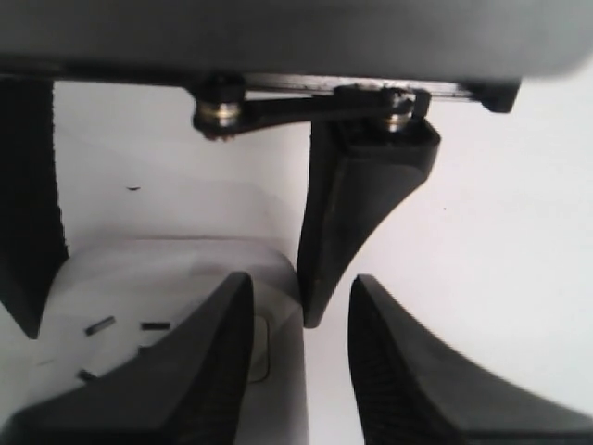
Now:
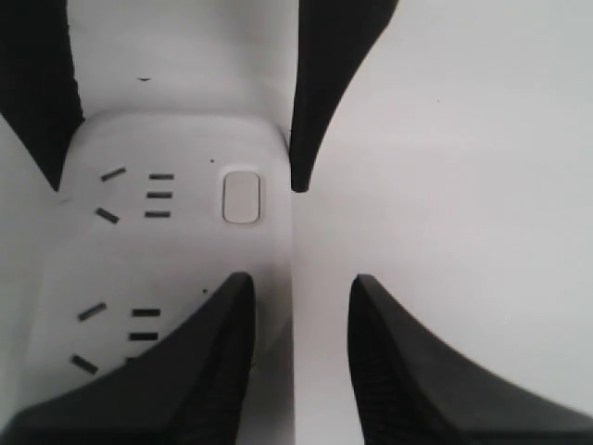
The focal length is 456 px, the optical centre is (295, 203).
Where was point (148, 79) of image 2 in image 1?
[138, 188]
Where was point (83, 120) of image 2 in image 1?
[67, 256]
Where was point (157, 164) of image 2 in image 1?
[151, 310]
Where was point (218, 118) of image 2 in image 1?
[220, 249]
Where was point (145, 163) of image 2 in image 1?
[138, 310]
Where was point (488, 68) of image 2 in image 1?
[493, 172]
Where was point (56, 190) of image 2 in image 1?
[34, 338]
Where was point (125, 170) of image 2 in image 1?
[114, 319]
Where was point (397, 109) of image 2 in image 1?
[405, 219]
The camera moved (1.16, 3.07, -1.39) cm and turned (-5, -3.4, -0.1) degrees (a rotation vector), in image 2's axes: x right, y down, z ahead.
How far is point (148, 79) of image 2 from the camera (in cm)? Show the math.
In image 1: (138, 188)
Lens distortion: small
Without the rotation = (138, 188) rotated by (5, 3.4, 0.1) degrees = (167, 148)
Disparity in y = 148 − 79 = 69 px
Pixels from centre = 148 − 203 = -55 px
Depth = (focal length × move down − pixels from centre × move ahead) / disparity = (456 × 3.07 − (-55) × (-1.39)) / 69 = (1399.92 − 76.45) / 69 = 1323.47 / 69 = 19.2 cm
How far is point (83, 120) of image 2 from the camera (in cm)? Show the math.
In image 1: (67, 256)
Lens distortion: small
Without the rotation = (67, 256) rotated by (5, 3.4, 0.1) degrees = (101, 215)
Disparity in y = 215 − 120 = 95 px
Pixels from centre = 215 − 203 = 12 px
Depth = (focal length × move down − pixels from centre × move ahead) / disparity = (456 × 3.07 − 12 × (-1.39)) / 95 = (1399.92 − (-16.68)) / 95 = 1416.6 / 95 = 14.9 cm
